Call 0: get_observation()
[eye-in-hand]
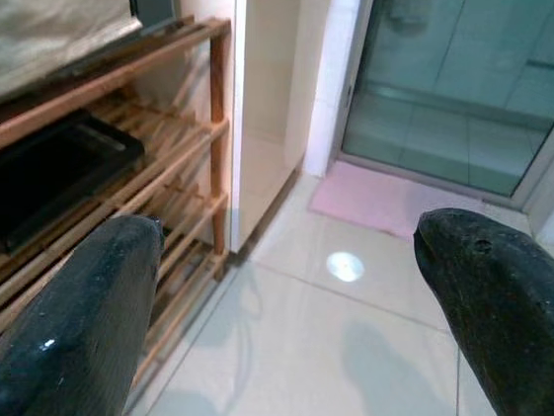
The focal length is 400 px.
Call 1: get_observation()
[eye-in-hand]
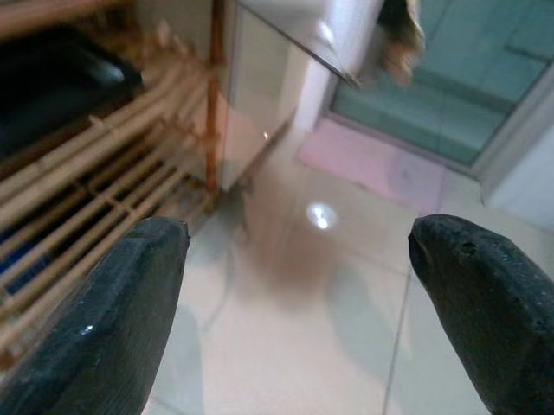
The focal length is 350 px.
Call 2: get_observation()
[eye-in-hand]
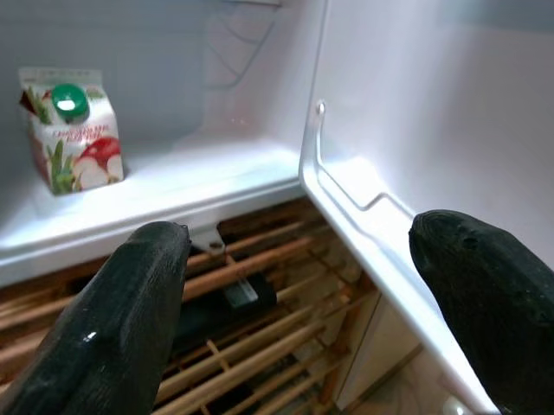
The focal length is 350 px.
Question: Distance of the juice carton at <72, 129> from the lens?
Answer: 32.0 cm

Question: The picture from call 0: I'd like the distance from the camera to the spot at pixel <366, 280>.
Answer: 103.3 cm

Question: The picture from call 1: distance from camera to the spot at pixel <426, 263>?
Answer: 9.3 cm

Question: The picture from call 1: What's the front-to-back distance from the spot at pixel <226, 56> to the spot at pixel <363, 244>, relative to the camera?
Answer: 30.7 cm

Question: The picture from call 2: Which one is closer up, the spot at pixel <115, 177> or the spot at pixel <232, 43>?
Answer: the spot at pixel <115, 177>

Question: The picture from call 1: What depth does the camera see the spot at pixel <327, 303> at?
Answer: 85.7 cm

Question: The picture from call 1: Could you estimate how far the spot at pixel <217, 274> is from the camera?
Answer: 86.2 cm

